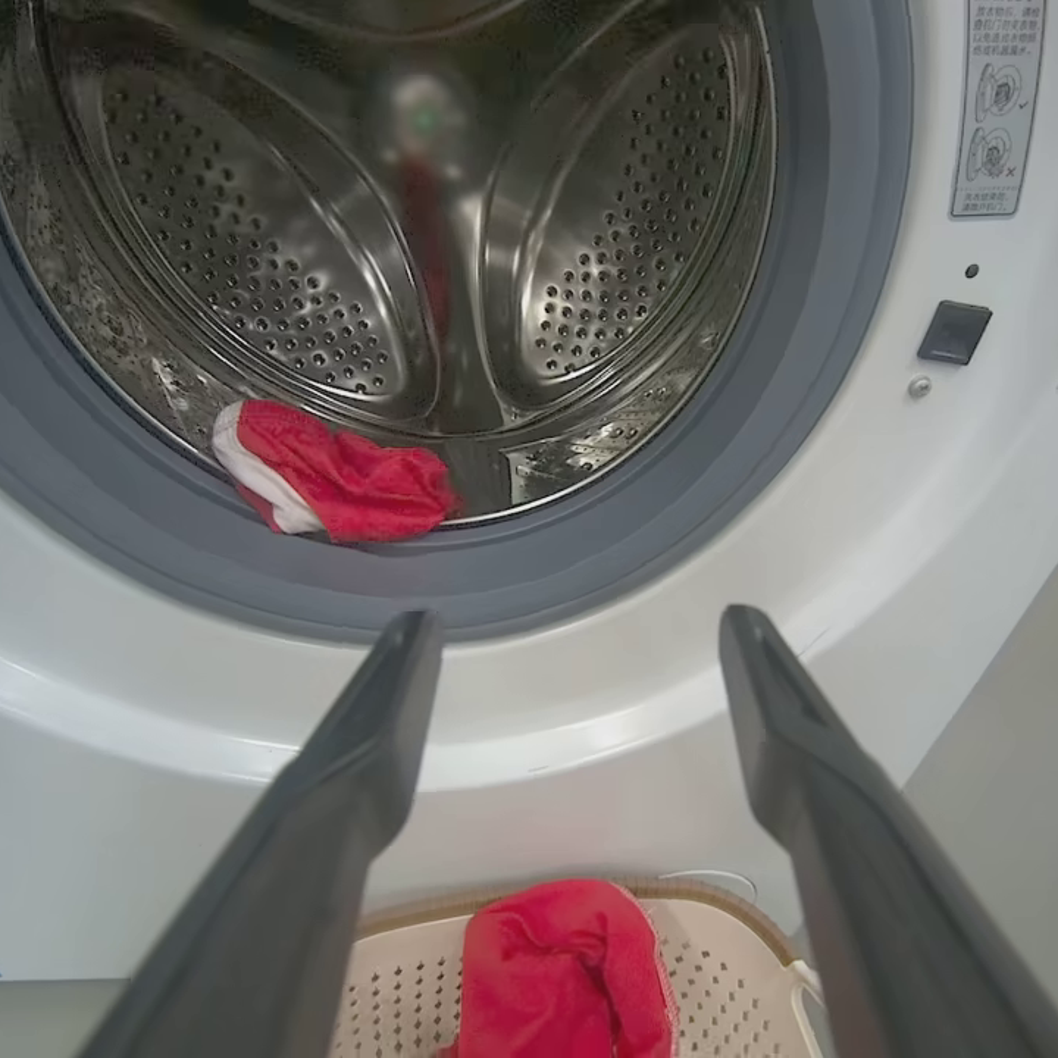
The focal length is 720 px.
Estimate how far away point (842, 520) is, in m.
0.300
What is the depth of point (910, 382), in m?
0.267
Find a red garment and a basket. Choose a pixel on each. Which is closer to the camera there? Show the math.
Red garment: at (567, 997), depth ≈ 34.2 cm
Basket: at (744, 982), depth ≈ 40.3 cm
Depths: 34.2 < 40.3
Answer: red garment
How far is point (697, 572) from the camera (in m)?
0.310
